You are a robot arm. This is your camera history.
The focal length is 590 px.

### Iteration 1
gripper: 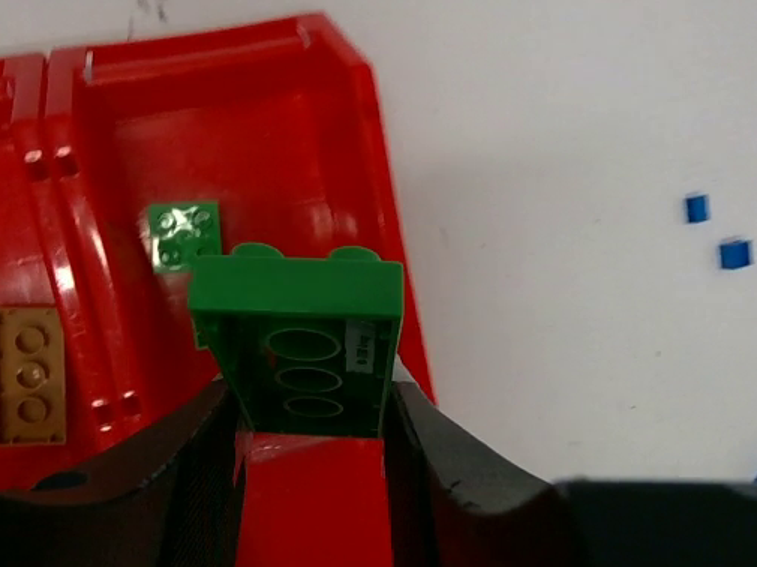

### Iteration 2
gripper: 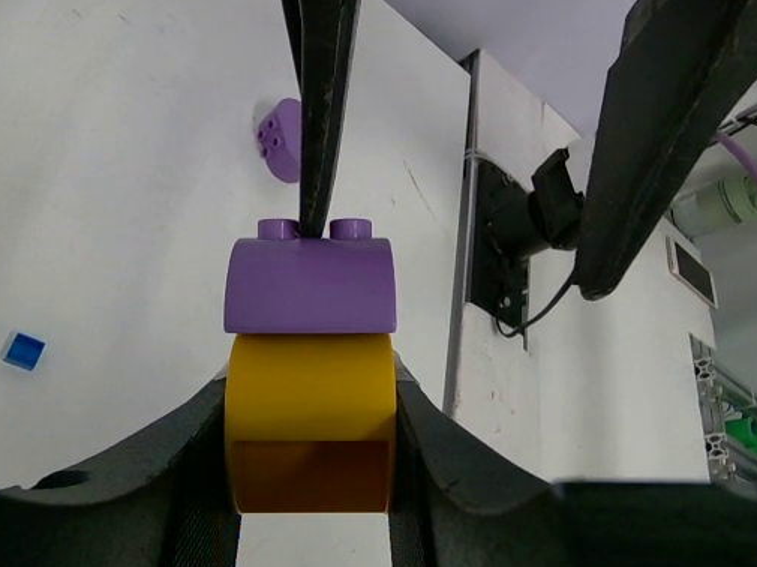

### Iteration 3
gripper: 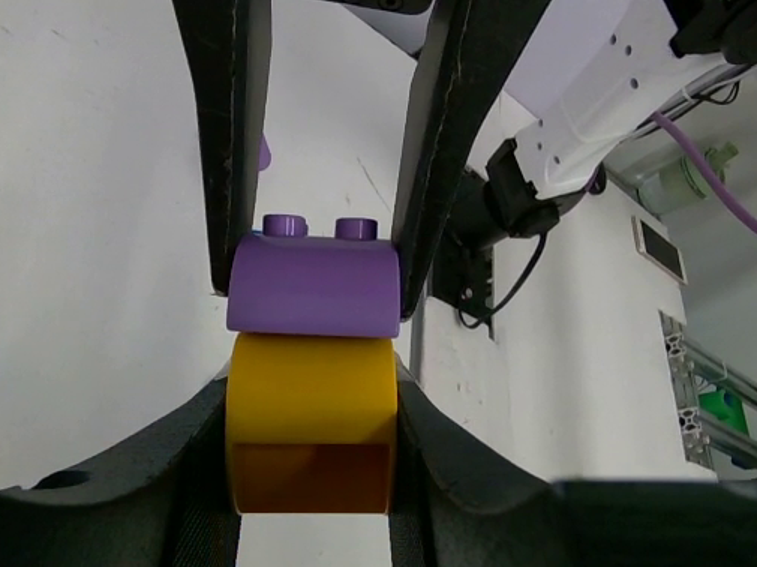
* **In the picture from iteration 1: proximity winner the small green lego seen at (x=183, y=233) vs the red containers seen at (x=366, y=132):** red containers
